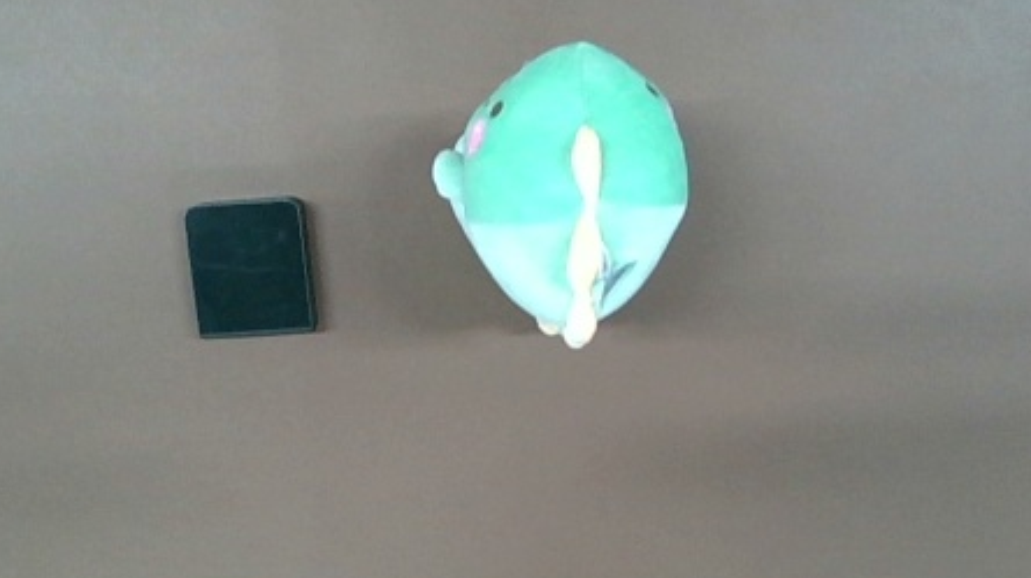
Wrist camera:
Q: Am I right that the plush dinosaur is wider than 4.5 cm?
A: Yes
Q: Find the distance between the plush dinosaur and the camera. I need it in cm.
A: 37.5
